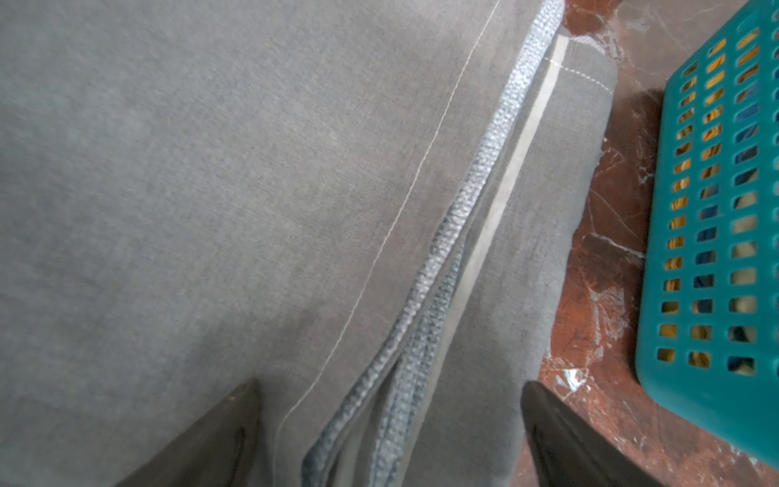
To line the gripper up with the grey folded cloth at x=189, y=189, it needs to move 6.7 cm to the left.
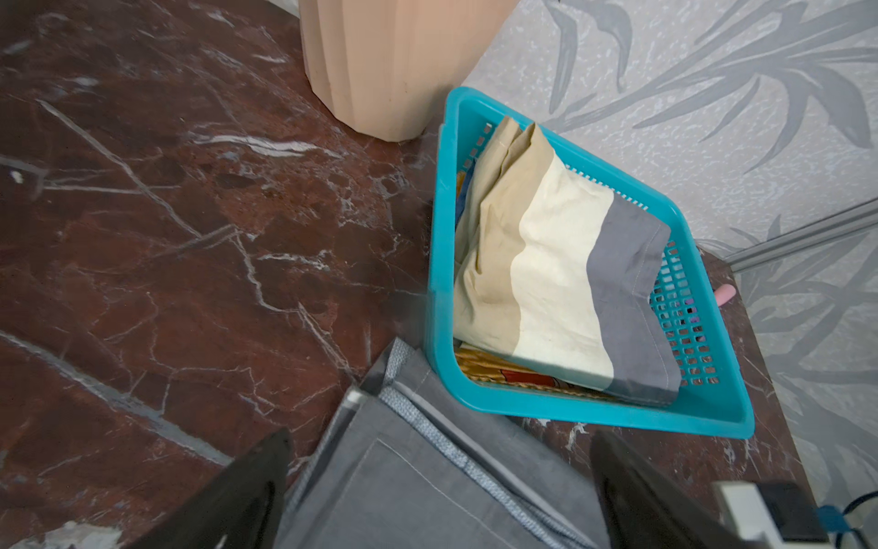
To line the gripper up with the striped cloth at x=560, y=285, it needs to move 12.6 cm to the right.
